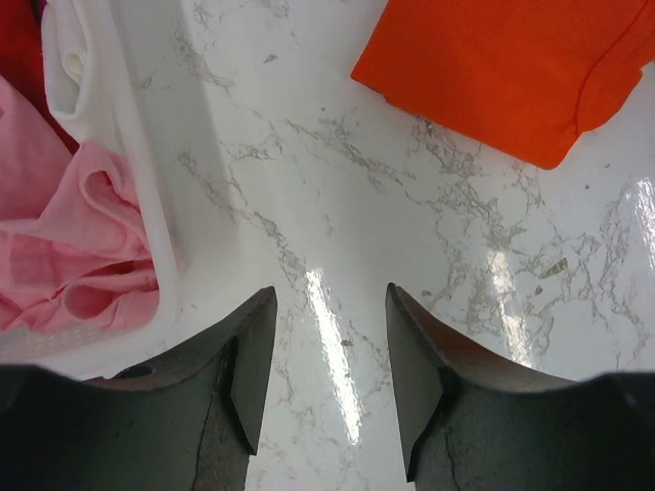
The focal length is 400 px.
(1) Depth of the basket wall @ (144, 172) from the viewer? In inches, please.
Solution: 9.4
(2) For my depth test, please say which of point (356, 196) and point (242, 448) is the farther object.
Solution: point (356, 196)
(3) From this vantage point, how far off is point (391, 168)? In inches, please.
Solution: 13.2
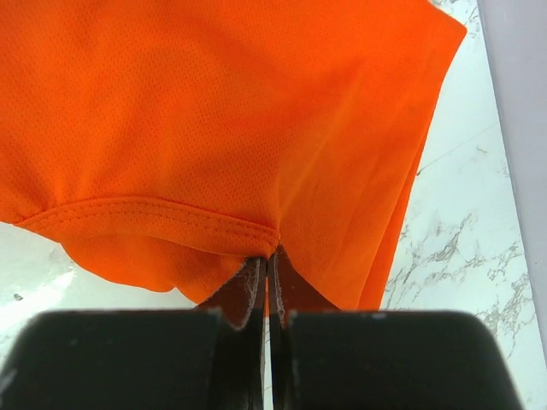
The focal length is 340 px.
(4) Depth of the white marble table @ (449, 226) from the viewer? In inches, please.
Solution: 10.1
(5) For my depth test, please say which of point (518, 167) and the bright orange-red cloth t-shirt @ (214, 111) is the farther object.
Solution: point (518, 167)
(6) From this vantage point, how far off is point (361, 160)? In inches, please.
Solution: 7.5
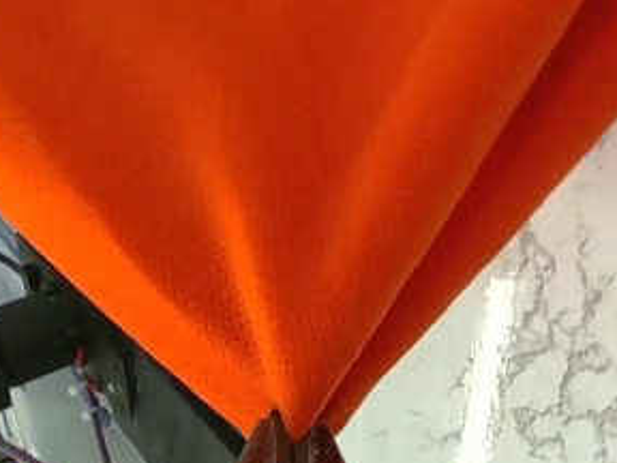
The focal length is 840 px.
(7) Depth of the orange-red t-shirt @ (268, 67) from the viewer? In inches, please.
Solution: 6.3
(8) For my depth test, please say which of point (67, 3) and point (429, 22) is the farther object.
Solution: point (67, 3)
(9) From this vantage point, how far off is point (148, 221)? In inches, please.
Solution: 6.0
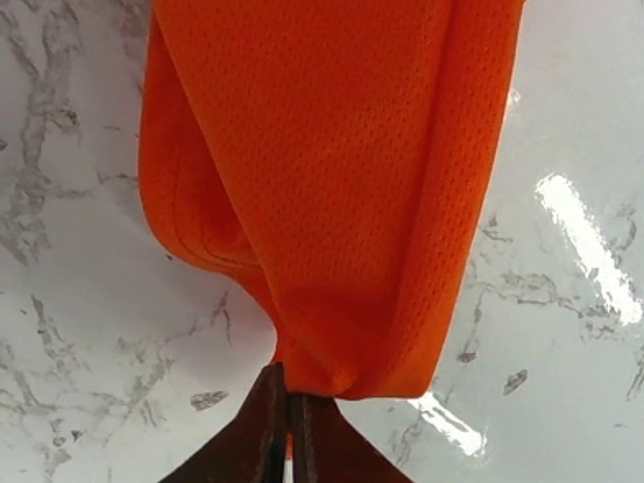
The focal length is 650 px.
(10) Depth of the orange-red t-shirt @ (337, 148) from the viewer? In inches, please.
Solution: 4.2
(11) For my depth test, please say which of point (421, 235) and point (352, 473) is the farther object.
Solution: point (421, 235)
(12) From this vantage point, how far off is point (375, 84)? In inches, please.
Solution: 4.1
